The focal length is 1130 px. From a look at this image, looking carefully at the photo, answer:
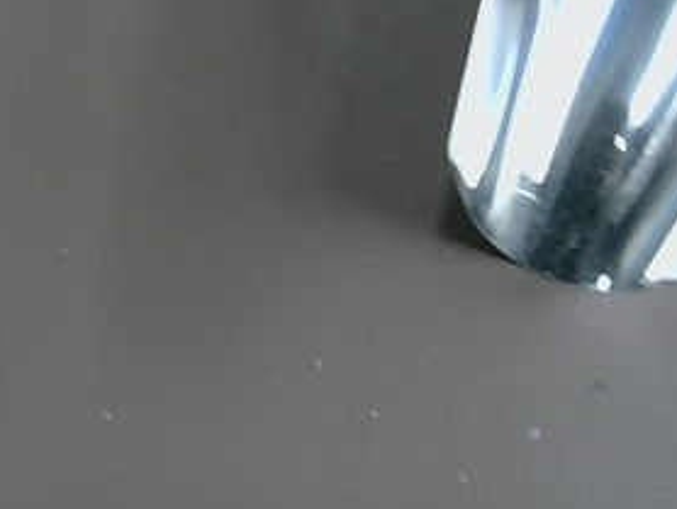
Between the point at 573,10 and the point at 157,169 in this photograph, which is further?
the point at 157,169

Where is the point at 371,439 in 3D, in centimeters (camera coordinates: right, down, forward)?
(0.8, 4.6, 28.3)

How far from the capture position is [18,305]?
0.290 m

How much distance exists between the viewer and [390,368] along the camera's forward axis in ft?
0.937

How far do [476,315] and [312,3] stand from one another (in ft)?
0.307

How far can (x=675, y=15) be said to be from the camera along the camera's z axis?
10.68 inches

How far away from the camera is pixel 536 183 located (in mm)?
274

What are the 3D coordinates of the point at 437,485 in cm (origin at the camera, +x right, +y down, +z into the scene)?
(2.4, 5.7, 28.2)

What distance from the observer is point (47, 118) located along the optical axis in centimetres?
29.6

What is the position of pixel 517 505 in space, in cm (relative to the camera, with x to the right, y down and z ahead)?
(4.4, 6.1, 28.1)

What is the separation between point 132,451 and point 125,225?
0.057m

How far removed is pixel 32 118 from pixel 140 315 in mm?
60

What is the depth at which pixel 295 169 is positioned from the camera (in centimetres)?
29.3

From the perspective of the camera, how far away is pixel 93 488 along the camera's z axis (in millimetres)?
284

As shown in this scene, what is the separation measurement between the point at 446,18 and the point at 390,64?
0.065ft

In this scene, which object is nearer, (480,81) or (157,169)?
(480,81)

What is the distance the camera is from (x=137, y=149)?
0.967 ft

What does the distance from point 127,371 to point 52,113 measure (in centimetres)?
7.1

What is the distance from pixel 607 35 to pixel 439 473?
0.115 meters

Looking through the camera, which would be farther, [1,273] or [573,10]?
[1,273]

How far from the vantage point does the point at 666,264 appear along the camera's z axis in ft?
0.883
